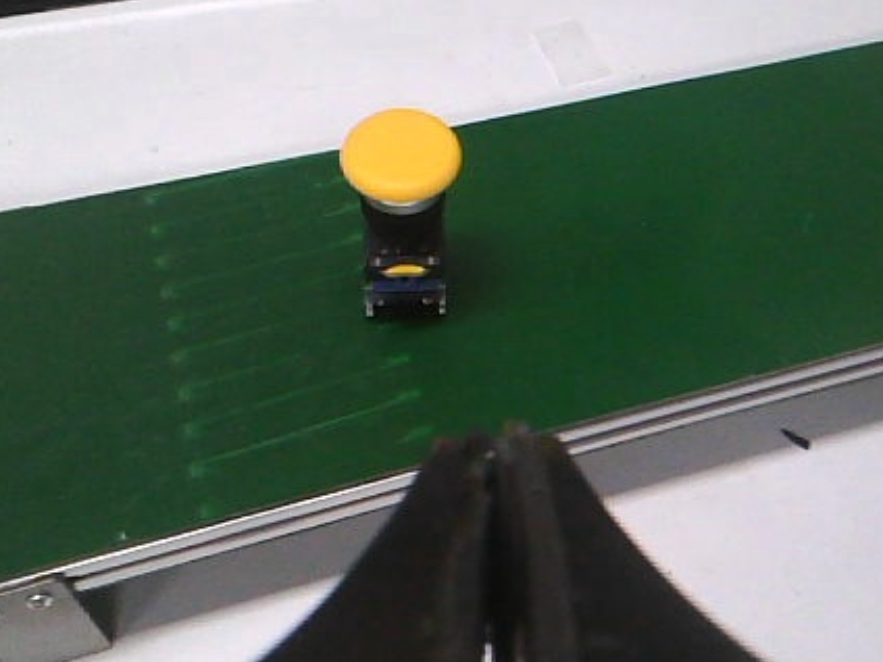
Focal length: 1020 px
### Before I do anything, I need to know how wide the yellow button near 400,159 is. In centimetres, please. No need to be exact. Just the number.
4

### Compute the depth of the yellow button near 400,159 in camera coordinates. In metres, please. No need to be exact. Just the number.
0.31

